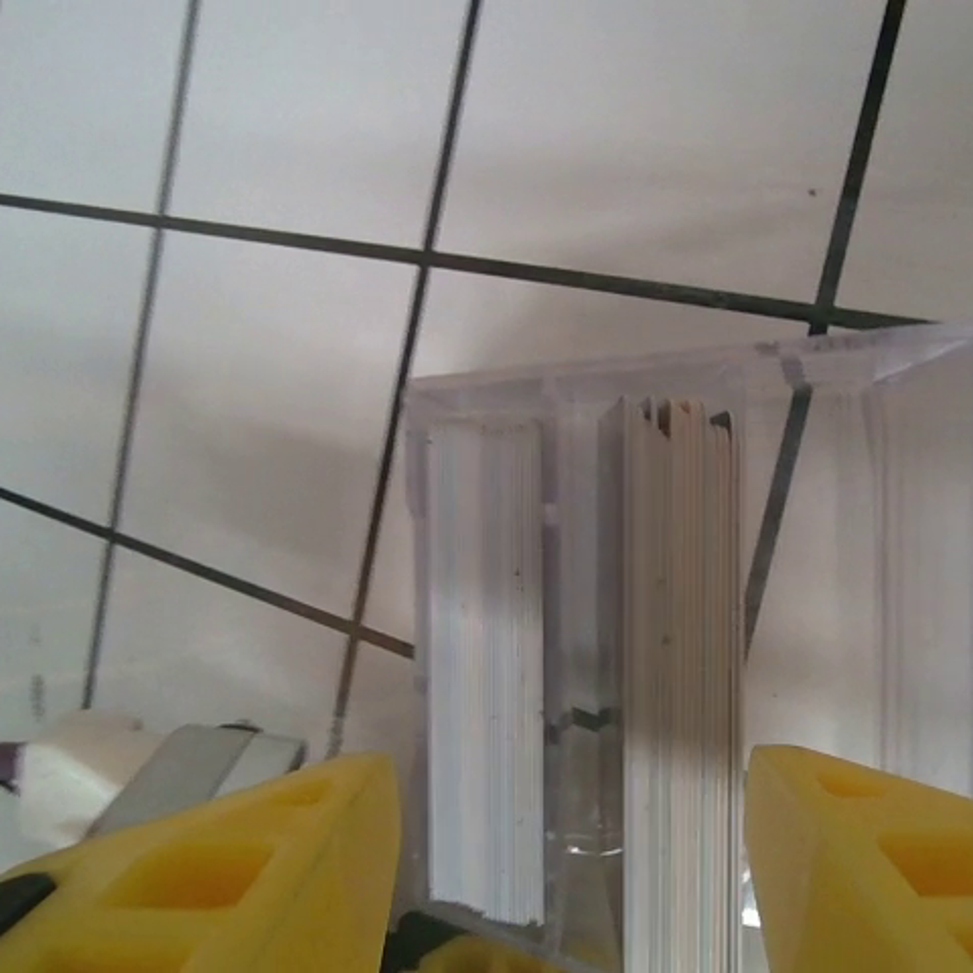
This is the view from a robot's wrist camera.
**Question:** What is the forward (approach-axis) distance from the jaw tips to the dark strip at column 144, row 315?
**Answer:** 17.9 centimetres

**Question:** How should I move, left or right, to get my gripper in line with the dark strip at column 144, row 315?
**Answer:** left

